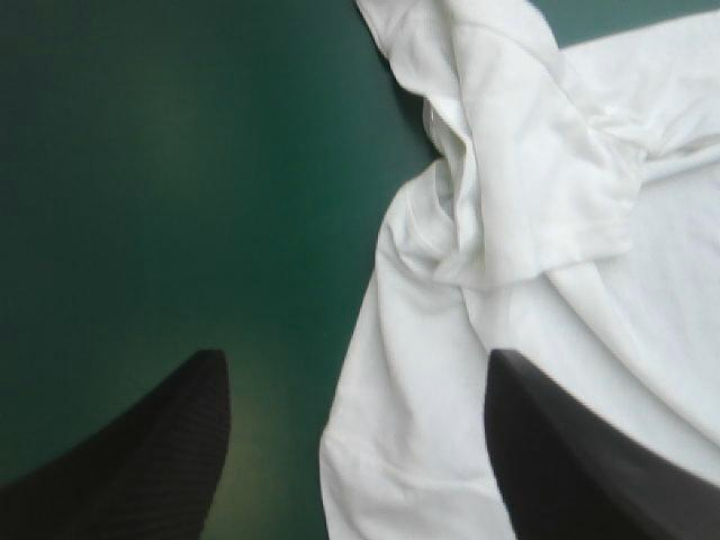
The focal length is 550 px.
Is the spot at x=412, y=383 out past 20 inches from the camera? Answer yes or no.
No.
Where along the depth axis is the spot at x=162, y=34, counting from the camera?
16.0 inches.
Could you estimate how far the spot at x=289, y=44 is from the camera?
The spot at x=289, y=44 sits about 15.3 inches away.
For this image, determine the depth of the spot at x=367, y=43.
That's 14.9 inches.
